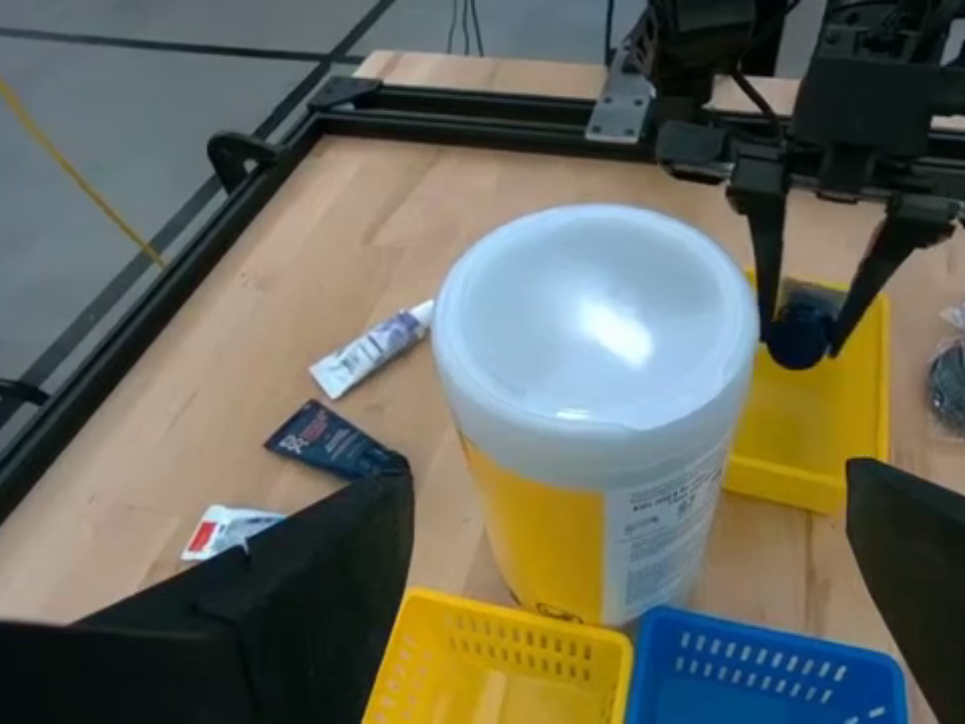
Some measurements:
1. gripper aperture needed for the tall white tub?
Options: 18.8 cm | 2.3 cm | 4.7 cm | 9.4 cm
9.4 cm
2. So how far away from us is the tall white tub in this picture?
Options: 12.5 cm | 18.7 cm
18.7 cm
